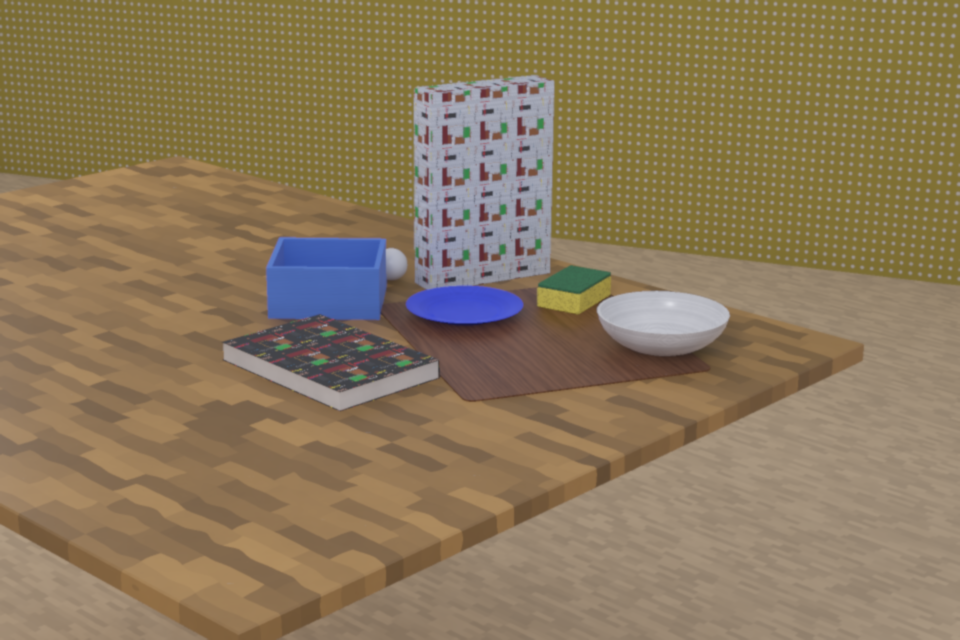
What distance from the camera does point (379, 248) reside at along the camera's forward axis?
2583mm

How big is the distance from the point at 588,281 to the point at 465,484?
65.7 cm

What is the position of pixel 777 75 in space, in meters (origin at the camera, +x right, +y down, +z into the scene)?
(0.917, -0.754, 5.353)

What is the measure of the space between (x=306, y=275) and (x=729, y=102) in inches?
125.14

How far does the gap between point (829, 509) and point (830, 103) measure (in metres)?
1.865

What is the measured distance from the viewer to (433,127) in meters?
2.550

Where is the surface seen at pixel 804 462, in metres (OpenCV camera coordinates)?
(0.761, 0.334, 4.070)

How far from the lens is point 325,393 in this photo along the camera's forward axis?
219.8cm

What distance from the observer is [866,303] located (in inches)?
203.77

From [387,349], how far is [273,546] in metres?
0.539

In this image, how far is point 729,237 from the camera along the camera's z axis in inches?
219.31

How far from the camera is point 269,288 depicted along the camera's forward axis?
249.9 centimetres

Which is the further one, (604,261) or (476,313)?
(604,261)

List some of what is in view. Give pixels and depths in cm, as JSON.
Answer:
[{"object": "bowl", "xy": [662, 319], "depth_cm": 246.7}, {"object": "sponge", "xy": [574, 289], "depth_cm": 252.6}]

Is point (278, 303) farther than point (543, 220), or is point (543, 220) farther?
point (543, 220)

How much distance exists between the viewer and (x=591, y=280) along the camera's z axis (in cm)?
256.6

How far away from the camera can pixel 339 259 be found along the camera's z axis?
263.5 centimetres

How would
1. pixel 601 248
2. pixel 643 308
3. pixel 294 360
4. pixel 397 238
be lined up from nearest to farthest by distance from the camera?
pixel 294 360, pixel 643 308, pixel 397 238, pixel 601 248
